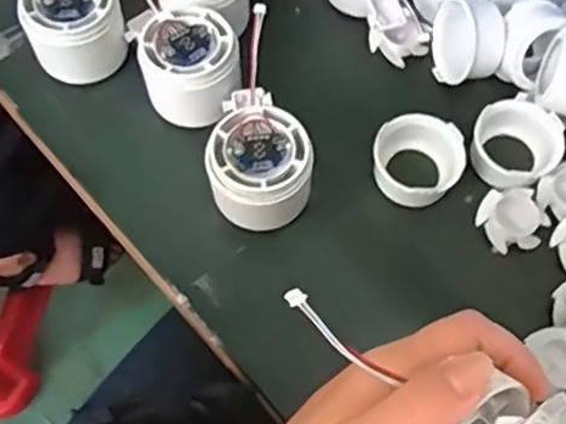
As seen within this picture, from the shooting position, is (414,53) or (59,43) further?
(414,53)

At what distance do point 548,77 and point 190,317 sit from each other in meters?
0.261

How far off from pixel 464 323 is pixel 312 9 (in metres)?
0.292

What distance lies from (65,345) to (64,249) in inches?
10.18

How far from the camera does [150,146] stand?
17.08 inches

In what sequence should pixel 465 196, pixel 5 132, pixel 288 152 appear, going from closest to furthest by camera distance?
1. pixel 288 152
2. pixel 465 196
3. pixel 5 132

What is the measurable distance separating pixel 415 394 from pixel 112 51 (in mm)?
304

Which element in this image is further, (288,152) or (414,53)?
(414,53)

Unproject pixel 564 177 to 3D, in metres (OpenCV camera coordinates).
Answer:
(0.175, -0.022, 0.424)

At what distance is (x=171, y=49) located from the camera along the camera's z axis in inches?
16.19

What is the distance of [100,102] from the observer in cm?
45.0

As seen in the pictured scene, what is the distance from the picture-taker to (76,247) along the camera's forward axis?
0.939m

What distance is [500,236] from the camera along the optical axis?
0.411 meters

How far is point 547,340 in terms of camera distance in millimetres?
377

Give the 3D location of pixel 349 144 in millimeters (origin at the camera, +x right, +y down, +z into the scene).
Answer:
(43, -43, 443)

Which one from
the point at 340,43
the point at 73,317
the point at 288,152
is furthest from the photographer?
the point at 73,317

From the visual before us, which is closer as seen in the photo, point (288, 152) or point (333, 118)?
point (288, 152)

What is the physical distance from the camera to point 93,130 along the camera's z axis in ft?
1.461

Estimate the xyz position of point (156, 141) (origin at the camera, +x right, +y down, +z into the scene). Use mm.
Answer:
(-79, -44, 435)

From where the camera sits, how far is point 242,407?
1.037ft

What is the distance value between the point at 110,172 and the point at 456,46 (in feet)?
0.769

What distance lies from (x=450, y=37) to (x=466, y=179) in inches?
3.88

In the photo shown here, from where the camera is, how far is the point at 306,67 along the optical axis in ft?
1.520
